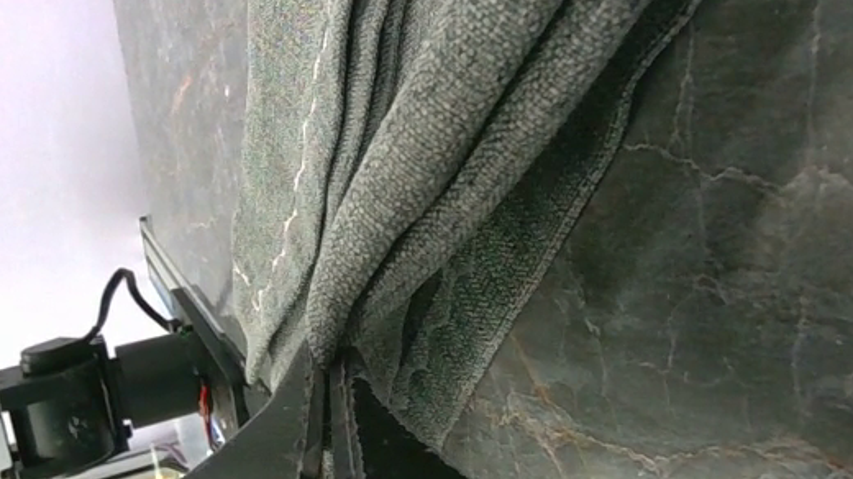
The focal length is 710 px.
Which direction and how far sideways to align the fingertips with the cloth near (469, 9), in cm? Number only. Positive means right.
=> 2.2
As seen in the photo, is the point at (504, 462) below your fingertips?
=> yes
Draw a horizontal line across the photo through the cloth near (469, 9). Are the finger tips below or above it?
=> below
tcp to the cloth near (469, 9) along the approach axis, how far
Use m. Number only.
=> 0.019
